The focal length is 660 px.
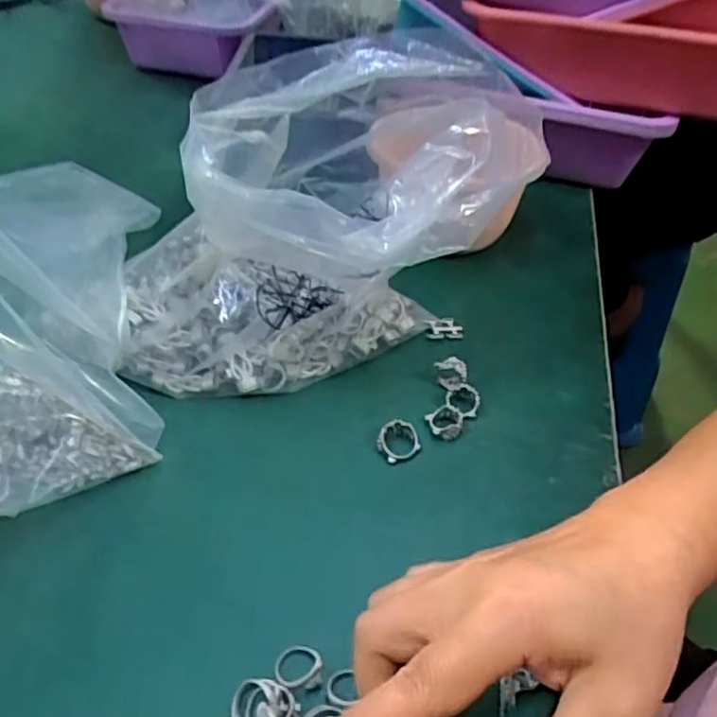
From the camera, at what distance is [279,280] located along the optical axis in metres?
0.42

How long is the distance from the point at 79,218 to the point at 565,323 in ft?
1.34

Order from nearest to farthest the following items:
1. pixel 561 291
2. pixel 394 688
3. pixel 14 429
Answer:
pixel 394 688
pixel 14 429
pixel 561 291

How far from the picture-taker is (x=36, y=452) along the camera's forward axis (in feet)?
1.28

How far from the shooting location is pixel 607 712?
213mm

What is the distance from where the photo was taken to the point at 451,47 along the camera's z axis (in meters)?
0.42

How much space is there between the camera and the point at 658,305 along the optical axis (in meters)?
1.14

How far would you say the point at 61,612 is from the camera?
33.2 centimetres

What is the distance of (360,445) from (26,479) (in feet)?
0.65

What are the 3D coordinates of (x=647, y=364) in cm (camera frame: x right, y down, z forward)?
(54.0, 1.1, 123.3)

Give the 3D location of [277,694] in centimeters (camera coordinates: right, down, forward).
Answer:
(-3.6, 15.0, 29.5)

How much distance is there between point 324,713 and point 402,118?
0.42 meters

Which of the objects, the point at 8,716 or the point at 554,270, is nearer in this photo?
the point at 8,716

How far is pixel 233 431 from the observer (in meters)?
0.42

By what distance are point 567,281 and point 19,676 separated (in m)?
0.47

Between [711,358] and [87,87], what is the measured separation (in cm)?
136.8

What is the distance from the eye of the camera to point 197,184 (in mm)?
397

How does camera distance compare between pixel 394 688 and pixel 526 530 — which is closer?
pixel 394 688

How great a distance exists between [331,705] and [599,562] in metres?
0.14

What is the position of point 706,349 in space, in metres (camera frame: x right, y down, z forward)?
(0.794, -0.021, 1.507)

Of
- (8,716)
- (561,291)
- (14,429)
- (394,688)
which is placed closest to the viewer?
(394,688)

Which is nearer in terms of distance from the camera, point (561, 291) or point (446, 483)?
point (446, 483)

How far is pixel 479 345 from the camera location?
49.6 cm
